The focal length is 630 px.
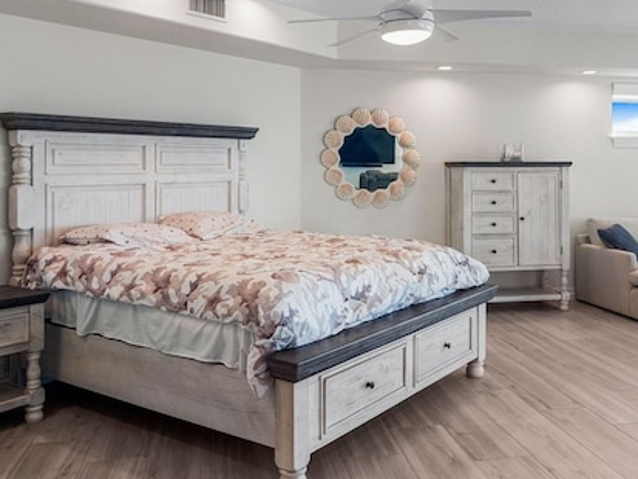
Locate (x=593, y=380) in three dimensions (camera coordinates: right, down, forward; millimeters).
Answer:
(1726, 886, 3859)

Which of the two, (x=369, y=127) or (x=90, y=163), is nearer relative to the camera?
(x=90, y=163)

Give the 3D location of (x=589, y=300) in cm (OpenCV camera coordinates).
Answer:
(271, 61, 616)

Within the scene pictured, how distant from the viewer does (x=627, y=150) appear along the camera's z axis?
6.49 m

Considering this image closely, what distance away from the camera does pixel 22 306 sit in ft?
11.1

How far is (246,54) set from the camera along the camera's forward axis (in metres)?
5.18

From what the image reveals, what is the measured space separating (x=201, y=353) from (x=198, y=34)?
8.36 feet

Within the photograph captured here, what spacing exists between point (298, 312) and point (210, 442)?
0.94 m

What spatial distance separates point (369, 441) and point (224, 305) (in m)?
1.02

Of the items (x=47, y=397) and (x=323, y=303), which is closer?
(x=323, y=303)

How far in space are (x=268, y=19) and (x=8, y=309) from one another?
2779mm

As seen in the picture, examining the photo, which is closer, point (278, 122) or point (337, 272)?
point (337, 272)

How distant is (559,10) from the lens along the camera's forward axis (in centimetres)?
501

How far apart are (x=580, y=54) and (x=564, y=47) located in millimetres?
172

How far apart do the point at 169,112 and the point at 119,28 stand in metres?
0.70

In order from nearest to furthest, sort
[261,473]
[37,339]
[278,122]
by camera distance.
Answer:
[261,473] < [37,339] < [278,122]

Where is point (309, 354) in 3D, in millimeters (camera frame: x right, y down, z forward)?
(-35, 467, 2569)

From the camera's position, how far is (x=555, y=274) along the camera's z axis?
20.5 ft

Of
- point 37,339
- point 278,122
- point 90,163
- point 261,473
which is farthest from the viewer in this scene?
point 278,122

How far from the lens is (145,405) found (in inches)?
126

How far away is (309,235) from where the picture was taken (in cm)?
451

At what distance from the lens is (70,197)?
407 centimetres

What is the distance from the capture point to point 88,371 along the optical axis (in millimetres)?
3479
